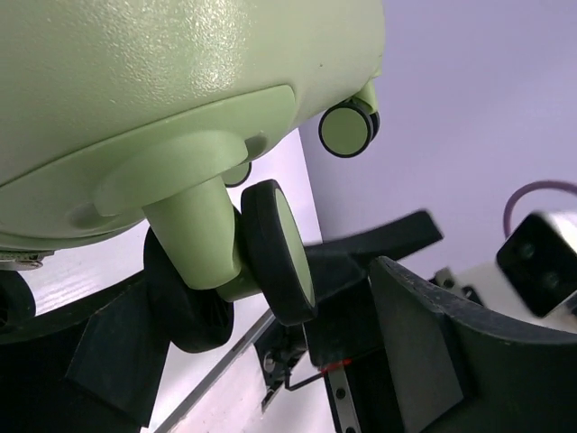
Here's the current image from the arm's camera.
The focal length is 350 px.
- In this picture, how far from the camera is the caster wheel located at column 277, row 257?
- 4.2 inches
